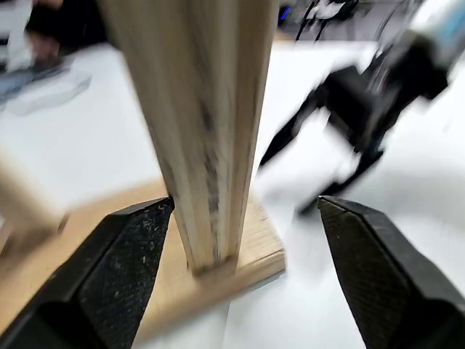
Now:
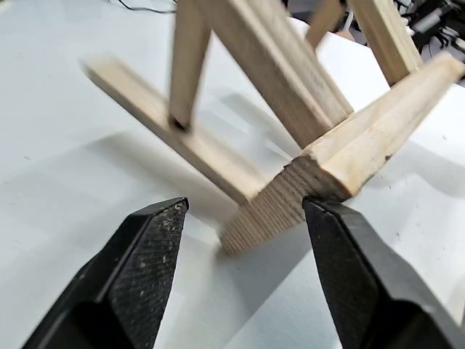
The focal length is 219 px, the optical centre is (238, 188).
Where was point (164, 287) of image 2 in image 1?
on the gripper
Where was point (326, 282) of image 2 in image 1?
on the gripper
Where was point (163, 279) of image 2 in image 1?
on the gripper
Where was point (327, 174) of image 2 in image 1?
moved
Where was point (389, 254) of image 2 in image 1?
on the gripper
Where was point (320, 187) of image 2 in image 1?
moved
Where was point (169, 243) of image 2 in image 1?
on the gripper
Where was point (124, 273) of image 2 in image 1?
on the gripper
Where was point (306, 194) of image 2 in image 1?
on the gripper
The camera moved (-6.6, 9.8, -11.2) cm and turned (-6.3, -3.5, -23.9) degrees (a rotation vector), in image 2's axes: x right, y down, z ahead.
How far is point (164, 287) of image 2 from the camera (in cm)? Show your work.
In image 1: it moves with the camera, so can't triangulate
Estimated depth ≈ 7.8 cm
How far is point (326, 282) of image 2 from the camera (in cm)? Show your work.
In image 1: it moves with the camera, so can't triangulate
Estimated depth ≈ 7.5 cm
